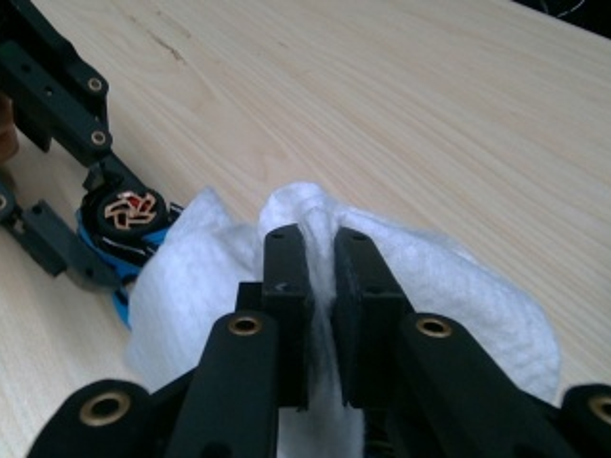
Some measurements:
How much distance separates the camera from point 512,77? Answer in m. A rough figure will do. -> 0.34
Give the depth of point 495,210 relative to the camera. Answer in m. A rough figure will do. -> 0.24
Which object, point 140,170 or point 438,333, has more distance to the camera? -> point 140,170
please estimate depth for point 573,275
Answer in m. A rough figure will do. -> 0.21
